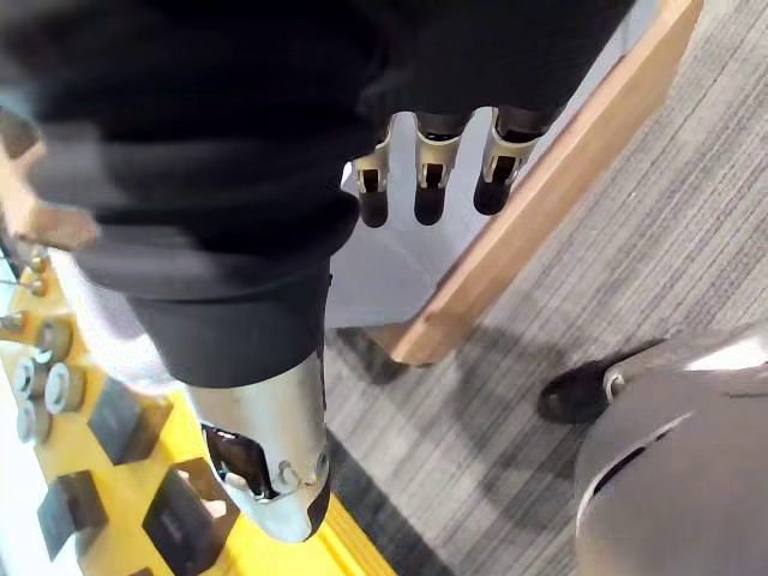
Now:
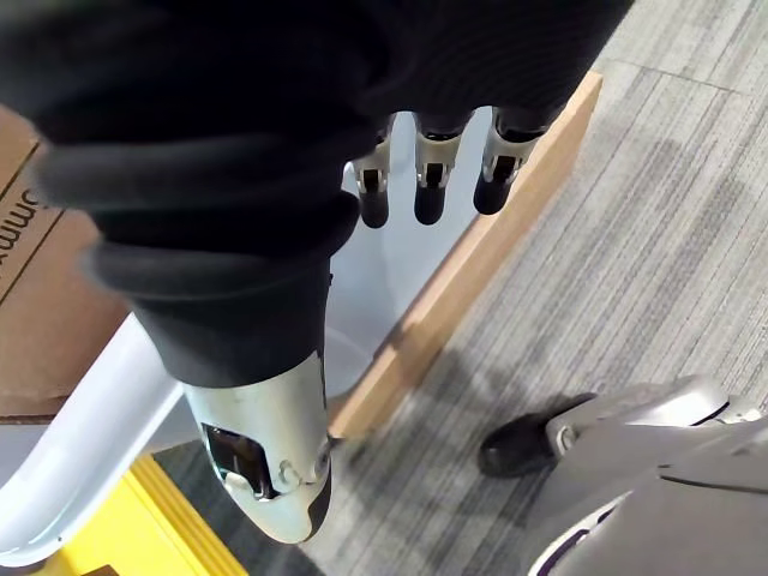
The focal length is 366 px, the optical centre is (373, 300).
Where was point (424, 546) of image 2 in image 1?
[474, 473]
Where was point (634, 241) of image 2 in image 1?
[732, 176]
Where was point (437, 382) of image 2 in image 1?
[495, 324]
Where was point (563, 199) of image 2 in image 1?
[653, 130]
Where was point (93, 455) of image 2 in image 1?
hidden
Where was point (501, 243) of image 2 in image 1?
[576, 177]
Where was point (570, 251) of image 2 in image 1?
[656, 188]
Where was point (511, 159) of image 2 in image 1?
on the gripper
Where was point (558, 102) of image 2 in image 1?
on the gripper
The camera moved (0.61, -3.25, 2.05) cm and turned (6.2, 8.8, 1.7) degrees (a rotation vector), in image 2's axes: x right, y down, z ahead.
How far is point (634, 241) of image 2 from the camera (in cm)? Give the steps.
Same point in image 1: (732, 176)
Lens distortion: small
Without the rotation = (732, 176) rotated by (-6.2, -8.8, -1.7) degrees = (625, 222)
Parallax in y = 222 - 241 = -19 px
Pixels from centre = 222 - 300 = -78 px
Depth = (focal length × move down - pixels from centre × move ahead) / parallax = (366 × (-3.25) - (-78) × 2.05) / (-19) = (-1189.5 - (-159.9)) / (-19) = -1029.6 / (-19) = 54.2 cm
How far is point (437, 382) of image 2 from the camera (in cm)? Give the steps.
Same point in image 1: (495, 324)
Lens distortion: small
Without the rotation = (495, 324) rotated by (-6.2, -8.8, -1.7) degrees = (437, 360)
Parallax in y = 360 - 382 = -22 px
Pixels from centre = 360 - 300 = 60 px
Depth = (focal length × move down - pixels from centre × move ahead) / parallax = (366 × (-3.25) - 60 × 2.05) / (-22) = (-1189.5 - 123) / (-22) = -1312.5 / (-22) = 59.7 cm
